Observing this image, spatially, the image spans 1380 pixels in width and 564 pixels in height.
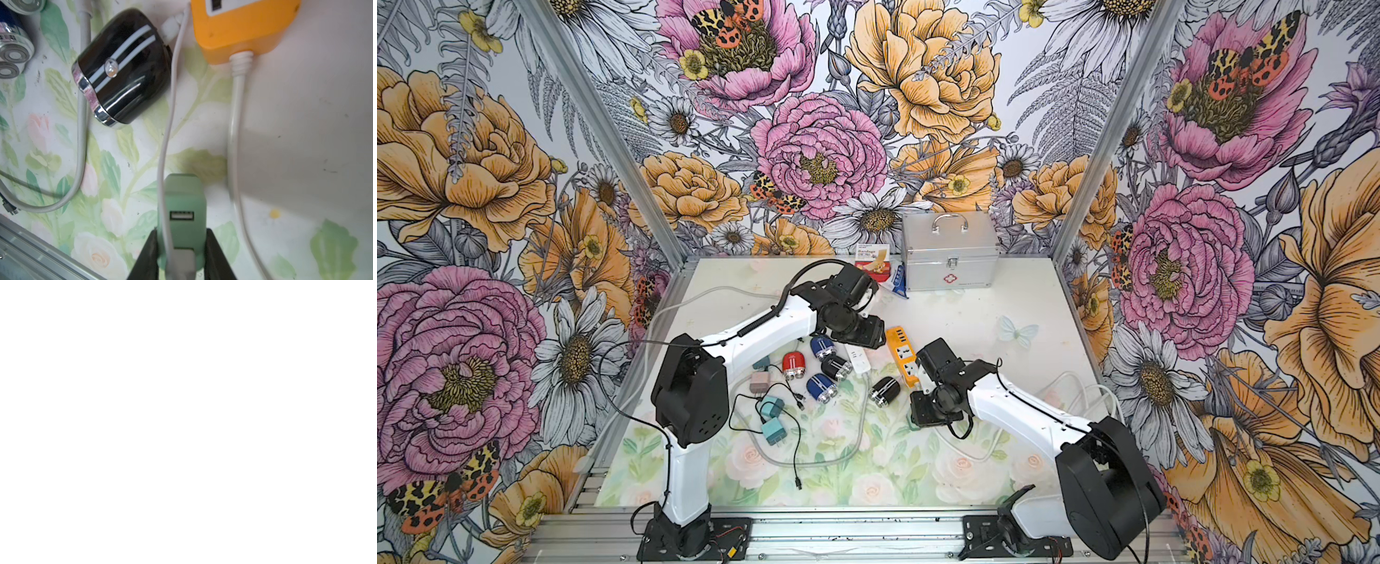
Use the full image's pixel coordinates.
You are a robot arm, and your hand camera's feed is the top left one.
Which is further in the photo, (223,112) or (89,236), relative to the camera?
(89,236)

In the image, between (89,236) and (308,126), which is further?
(89,236)

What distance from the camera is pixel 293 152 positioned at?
0.369ft

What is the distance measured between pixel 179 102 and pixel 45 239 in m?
0.277

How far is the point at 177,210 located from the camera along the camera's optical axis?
8.0 cm

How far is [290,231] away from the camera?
0.123 meters

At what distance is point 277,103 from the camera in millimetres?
109

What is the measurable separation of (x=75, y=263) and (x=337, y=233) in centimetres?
29.9

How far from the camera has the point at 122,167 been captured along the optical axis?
15.5 cm

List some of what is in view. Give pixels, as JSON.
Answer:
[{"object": "adapter", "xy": [186, 194]}]

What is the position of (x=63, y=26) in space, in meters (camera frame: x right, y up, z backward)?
(-0.112, 0.096, -0.142)

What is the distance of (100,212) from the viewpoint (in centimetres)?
17.7

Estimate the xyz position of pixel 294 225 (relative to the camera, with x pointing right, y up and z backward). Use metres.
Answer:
(0.083, -0.061, -0.121)

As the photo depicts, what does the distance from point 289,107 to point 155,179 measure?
0.120m

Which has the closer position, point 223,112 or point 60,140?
point 223,112

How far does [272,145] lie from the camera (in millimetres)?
115

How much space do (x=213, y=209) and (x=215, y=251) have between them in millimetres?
67

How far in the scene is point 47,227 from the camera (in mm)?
210
